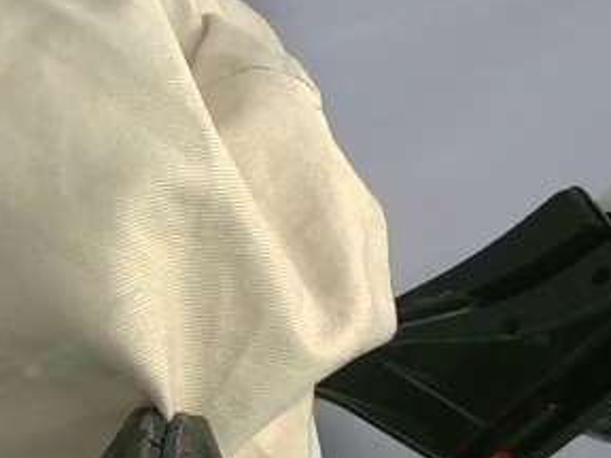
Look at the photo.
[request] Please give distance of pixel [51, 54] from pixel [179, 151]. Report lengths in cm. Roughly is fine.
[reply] Around 3 centimeters.
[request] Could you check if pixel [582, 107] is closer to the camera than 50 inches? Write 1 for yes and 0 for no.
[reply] 1
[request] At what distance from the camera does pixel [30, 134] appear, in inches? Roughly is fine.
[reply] Around 5 inches.
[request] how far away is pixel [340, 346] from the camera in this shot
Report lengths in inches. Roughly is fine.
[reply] Around 6 inches.
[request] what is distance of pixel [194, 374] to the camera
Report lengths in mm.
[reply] Around 145 millimeters.
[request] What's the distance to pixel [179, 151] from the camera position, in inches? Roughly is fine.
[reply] Around 6 inches.
